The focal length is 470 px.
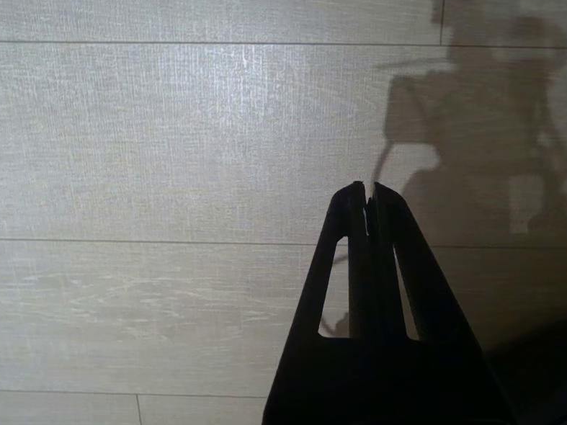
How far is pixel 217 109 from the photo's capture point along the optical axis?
1.486 feet

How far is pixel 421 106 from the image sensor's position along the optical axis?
0.431m

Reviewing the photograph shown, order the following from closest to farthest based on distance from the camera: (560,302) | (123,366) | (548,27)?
1. (548,27)
2. (560,302)
3. (123,366)

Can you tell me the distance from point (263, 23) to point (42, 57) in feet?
0.686

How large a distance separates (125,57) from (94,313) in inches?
11.11

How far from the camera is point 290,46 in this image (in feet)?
1.401

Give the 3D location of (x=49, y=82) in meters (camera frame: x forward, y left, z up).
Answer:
(0.462, 0.219, 0.123)

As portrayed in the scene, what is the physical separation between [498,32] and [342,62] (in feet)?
0.465

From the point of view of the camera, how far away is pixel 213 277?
51.2 cm

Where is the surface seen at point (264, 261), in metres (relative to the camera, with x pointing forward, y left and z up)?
(0.500, 0.019, -0.051)

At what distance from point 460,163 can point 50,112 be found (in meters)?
0.400

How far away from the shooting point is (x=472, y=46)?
40.9cm

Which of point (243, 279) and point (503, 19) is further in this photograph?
point (243, 279)

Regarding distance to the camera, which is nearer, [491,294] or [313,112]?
[313,112]

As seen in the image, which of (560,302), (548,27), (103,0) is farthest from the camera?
(560,302)

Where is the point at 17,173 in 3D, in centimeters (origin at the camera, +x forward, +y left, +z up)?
(49.7, 26.6, 4.0)

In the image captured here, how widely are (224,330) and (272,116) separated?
24.7 centimetres

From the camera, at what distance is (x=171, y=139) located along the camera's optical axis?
18.39 inches

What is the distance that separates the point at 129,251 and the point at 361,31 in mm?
324

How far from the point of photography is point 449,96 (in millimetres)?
425

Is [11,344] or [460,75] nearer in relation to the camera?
[460,75]

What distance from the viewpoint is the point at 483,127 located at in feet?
1.413

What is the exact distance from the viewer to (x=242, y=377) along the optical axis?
0.552 meters
